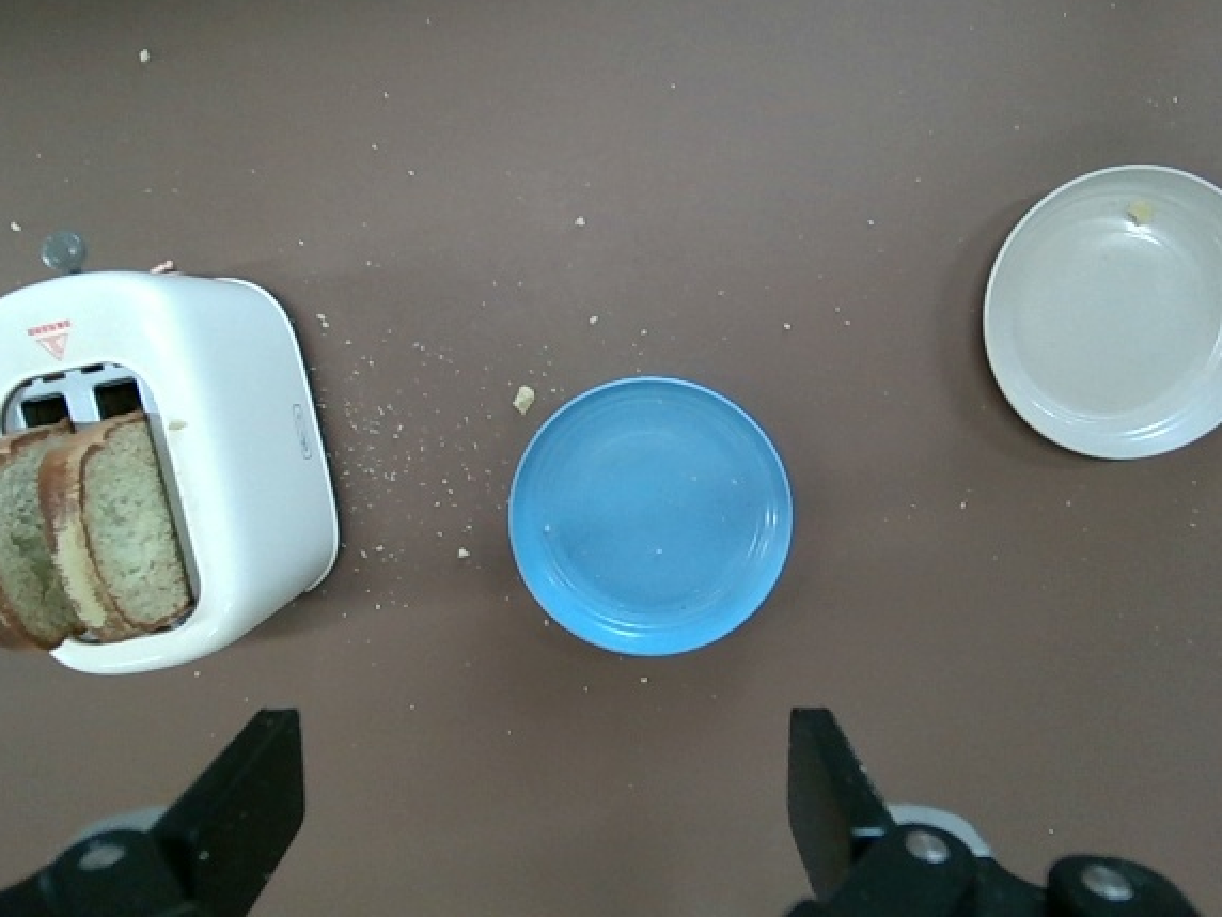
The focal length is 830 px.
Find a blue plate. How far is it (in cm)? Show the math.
Pixel: (652, 501)
Edge pixels: (551, 418), (749, 616)
Apparent size = √((749 − 551)² + (616 − 418)²) = 280 px
Actual size ≈ 19.6 cm
Distance = focal length × actual size ÷ apparent size = 830 × 19.6 ÷ 280 = 58.1 cm
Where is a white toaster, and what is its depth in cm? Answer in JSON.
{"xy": [197, 351], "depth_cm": 45.2}
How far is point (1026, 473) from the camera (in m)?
0.589
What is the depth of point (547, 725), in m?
0.618
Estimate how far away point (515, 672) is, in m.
0.615
